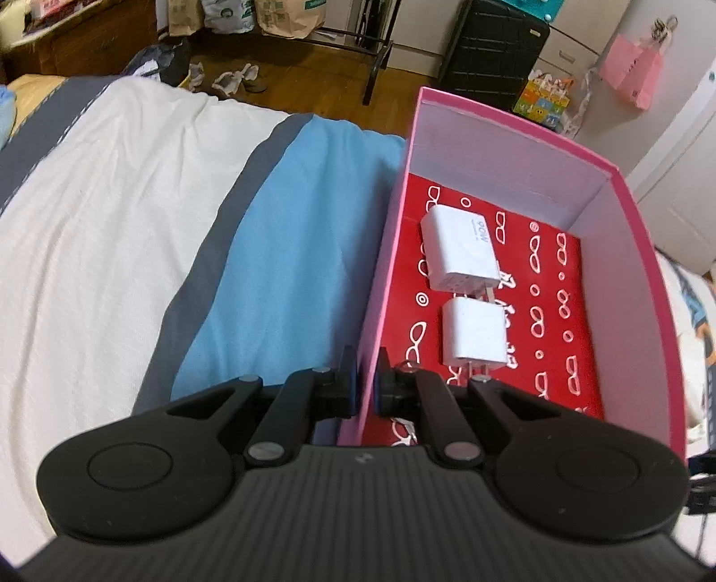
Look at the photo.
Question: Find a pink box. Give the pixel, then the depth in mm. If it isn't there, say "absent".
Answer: (636, 251), 212 mm

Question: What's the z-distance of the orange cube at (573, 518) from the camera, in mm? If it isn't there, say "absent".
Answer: absent

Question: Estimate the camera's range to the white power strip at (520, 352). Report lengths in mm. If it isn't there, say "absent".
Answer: absent

